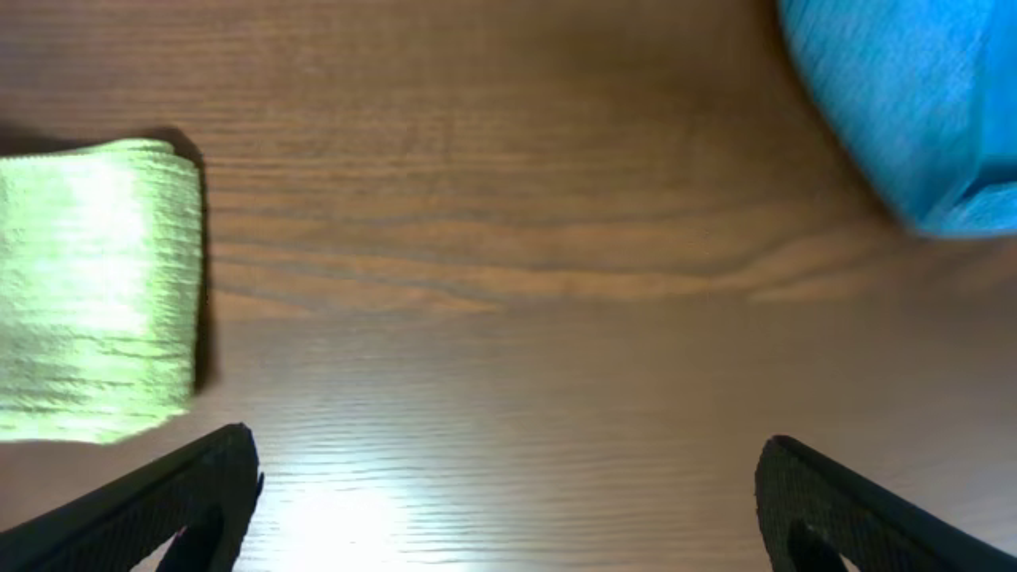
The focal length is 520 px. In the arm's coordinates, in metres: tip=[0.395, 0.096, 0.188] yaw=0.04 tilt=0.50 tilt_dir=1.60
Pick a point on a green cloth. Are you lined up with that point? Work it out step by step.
Green cloth: pixel (100, 204)
Where the gripper would land: (502, 369)
Offset right in the image ≈ -0.209 m
Offset up in the image ≈ 0.086 m
Image right, in the arm's axes = (cos(yaw), sin(yaw)) = (cos(0.04), sin(0.04)) = (0.999, 0.040)
Image up, in the arm's axes = (-sin(yaw), cos(yaw)) = (-0.040, 0.999)
Move = offset right × image right + offset up × image up = -0.209 × (0.999, 0.040) + 0.086 × (-0.040, 0.999) = (-0.212, 0.078) m
Target = tip + move = (0.395, 0.096) + (-0.212, 0.078) = (0.183, 0.174) m
Distance to move = √((-0.212)² + 0.078²) = 0.226 m
Lined up (within 0.02 m)? 0.226 ≥ 0.02, so no
